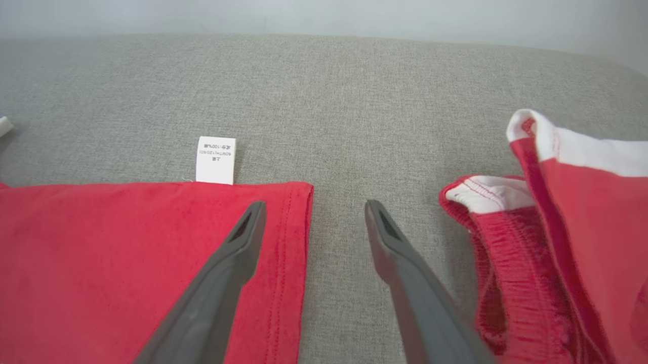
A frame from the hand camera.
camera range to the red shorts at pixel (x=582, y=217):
100 mm
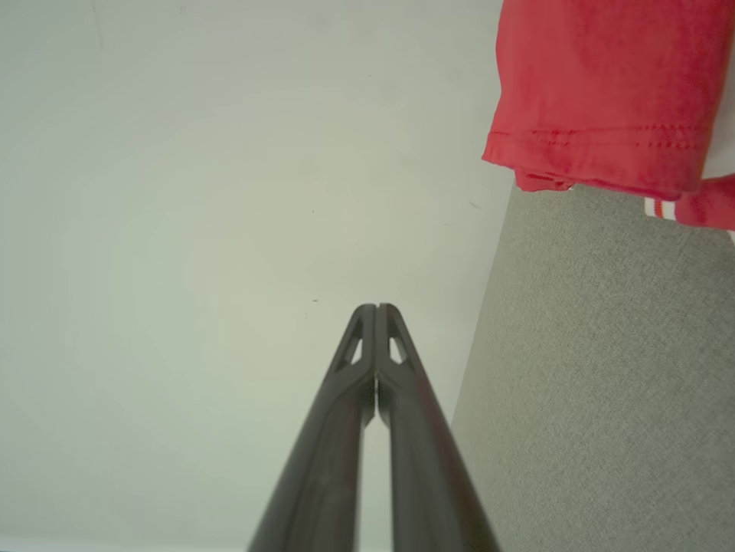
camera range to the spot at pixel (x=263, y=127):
483 mm
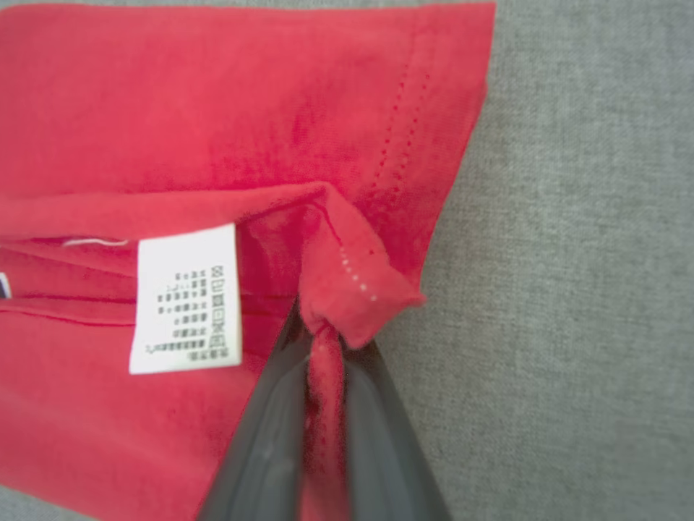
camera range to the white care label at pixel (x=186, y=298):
80 mm
